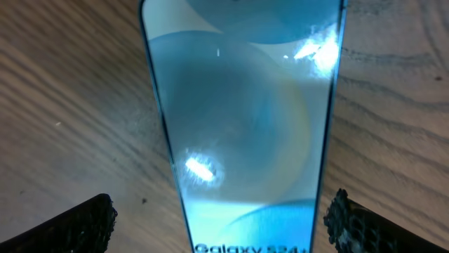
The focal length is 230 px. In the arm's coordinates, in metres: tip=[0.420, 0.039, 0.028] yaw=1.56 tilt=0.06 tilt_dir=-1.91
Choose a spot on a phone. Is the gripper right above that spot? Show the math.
Phone: pixel (243, 53)
Spot straight below the gripper: (226, 171)
Error right in the picture: about 0.005 m
Error up in the picture: about 0.059 m
Picture right, in the arm's axes = (cos(yaw), sin(yaw)) = (cos(1.56), sin(1.56)) = (0.011, 1.000)
Picture up, in the arm's axes = (-sin(yaw), cos(yaw)) = (-1.000, 0.011)
Move = error right * picture right + error up * picture up = 0.005 * (0.011, 1.000) + 0.059 * (-1.000, 0.011) = (-0.059, 0.006) m
Goal = tip + move = (0.420, 0.039) + (-0.059, 0.006) = (0.361, 0.045) m
Length of the move = sqrt((-0.059)^2 + 0.006^2) = 0.059 m
Lined up (within 0.02 m)? 0.059 >= 0.02, so no
